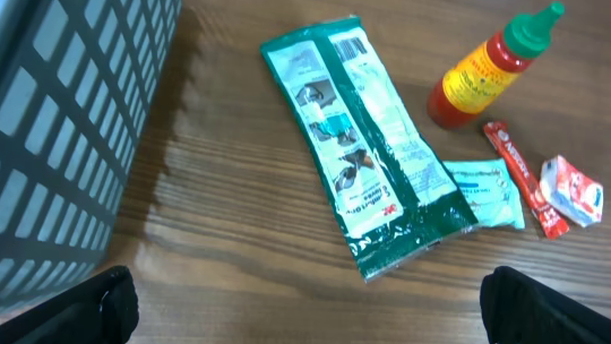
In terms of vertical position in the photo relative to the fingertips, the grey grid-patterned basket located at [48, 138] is further up.
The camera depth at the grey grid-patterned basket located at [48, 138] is 189 millimetres.
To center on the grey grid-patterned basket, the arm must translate left.
